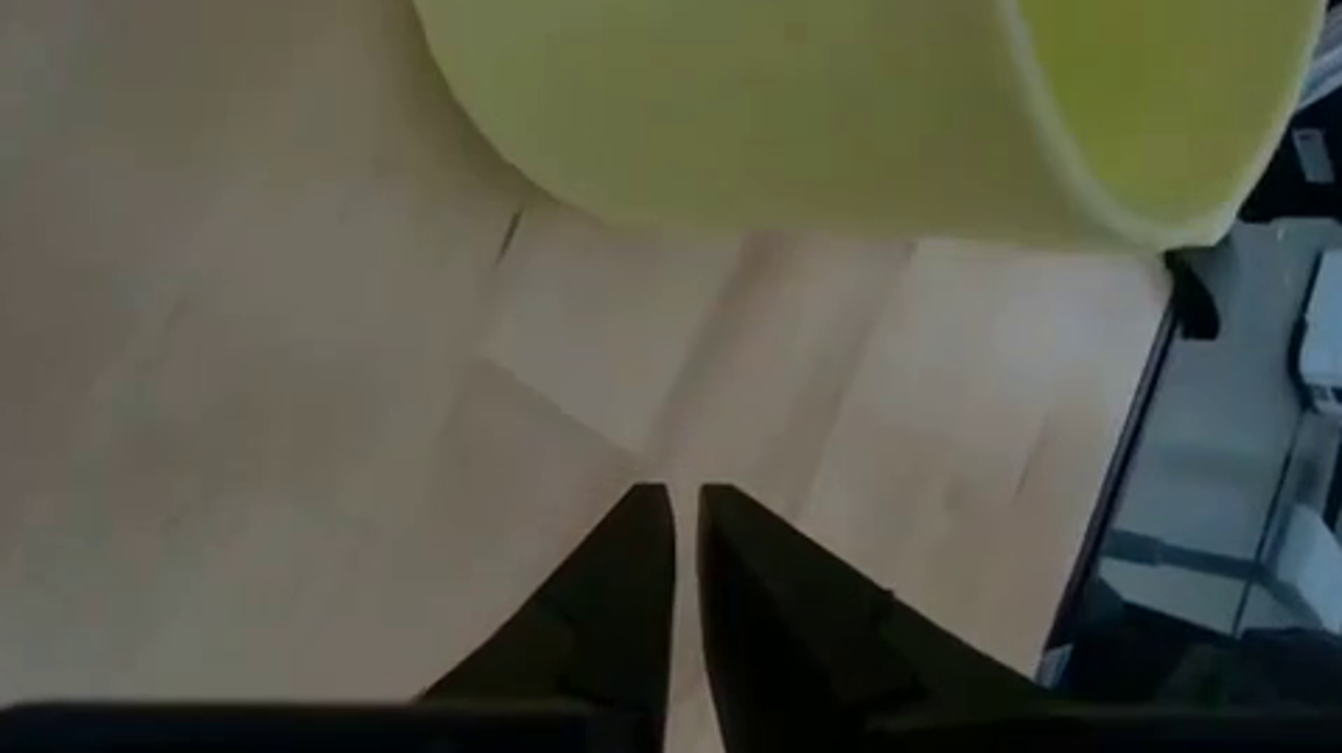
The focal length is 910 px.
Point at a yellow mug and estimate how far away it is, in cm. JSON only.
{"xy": [881, 48], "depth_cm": 7.8}
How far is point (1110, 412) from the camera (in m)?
0.309
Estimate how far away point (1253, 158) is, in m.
0.101
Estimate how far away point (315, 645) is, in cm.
13.6
